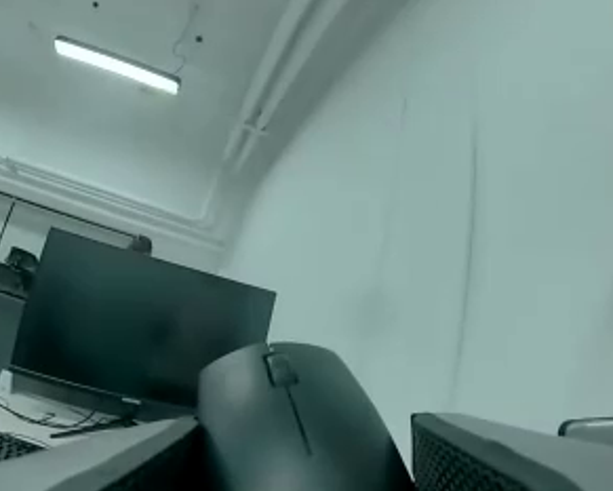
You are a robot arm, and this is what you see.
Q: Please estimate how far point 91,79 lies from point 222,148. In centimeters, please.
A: 177.2 cm
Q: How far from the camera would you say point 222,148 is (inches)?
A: 149.7 in
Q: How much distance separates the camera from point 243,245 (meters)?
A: 3.279 m
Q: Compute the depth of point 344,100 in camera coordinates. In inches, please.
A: 73.1 in
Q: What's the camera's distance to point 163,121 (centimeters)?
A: 350.3 cm
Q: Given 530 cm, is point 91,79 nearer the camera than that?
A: yes
